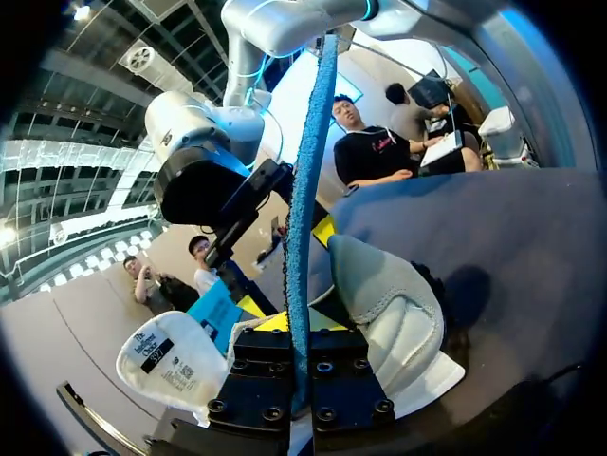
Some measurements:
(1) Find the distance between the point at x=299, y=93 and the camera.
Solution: Approx. 148 cm
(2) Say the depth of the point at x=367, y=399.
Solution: Approx. 5 cm
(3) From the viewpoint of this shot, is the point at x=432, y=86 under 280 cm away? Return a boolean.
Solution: True
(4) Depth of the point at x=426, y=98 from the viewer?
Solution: Approx. 156 cm
